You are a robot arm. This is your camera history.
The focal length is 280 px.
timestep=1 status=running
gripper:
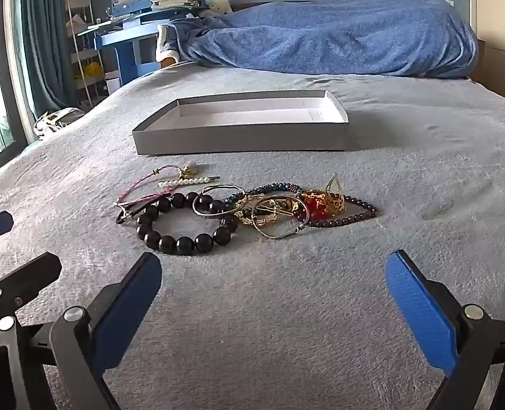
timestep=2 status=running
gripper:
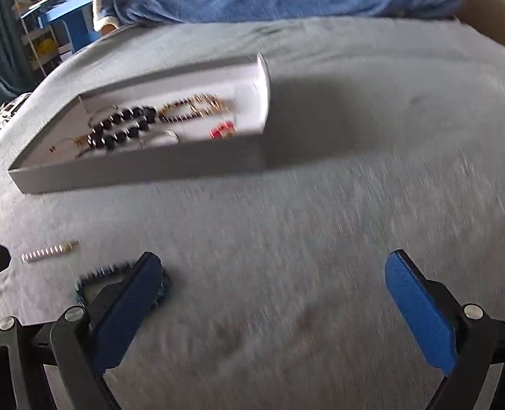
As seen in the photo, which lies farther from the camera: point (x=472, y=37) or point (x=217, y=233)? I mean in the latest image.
Point (x=472, y=37), it's more distant.
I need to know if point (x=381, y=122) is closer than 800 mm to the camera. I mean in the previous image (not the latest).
yep
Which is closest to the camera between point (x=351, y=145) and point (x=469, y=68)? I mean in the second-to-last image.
The nearer one is point (x=351, y=145).
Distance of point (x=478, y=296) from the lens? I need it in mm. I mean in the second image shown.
Around 116 mm.
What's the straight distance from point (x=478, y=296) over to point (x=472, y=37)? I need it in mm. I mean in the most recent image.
They're about 772 mm apart.
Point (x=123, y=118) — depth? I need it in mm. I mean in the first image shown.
It's roughly 548 mm from the lens.
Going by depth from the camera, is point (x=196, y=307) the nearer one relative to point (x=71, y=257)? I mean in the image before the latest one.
yep
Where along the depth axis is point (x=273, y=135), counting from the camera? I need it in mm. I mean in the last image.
Close to 252 mm.
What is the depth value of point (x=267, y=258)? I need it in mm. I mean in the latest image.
The camera is 165 mm from point (x=267, y=258).
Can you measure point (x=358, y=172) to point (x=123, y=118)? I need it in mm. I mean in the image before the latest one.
About 502 mm, straight-line.
